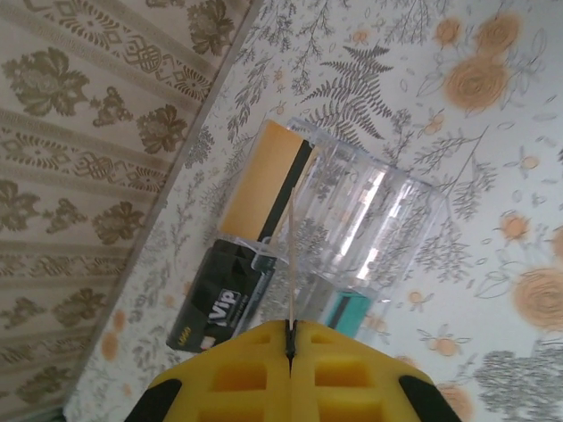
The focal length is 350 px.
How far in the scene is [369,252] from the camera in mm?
307

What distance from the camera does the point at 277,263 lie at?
10.67 inches

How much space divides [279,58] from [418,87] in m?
0.164

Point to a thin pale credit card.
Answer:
(292, 285)

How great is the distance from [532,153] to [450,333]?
0.487 ft

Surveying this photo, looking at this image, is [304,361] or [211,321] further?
[211,321]

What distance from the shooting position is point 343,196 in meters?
0.328

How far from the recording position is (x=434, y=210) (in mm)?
283

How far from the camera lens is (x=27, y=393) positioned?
0.505 meters

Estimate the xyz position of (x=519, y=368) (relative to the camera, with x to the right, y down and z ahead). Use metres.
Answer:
(0.167, 0.110, 0.240)

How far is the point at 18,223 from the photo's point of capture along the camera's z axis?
382mm

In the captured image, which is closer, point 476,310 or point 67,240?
point 476,310

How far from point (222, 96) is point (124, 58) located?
0.377 ft

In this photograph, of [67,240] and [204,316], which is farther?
[67,240]

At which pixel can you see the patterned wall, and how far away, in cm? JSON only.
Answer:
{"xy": [75, 131], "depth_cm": 37.6}

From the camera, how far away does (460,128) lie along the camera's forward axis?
282mm

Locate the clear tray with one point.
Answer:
(396,219)

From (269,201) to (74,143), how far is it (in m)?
0.261

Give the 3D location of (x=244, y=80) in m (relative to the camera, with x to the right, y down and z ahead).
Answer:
(-0.045, -0.156, 0.416)

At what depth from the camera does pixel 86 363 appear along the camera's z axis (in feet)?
1.678
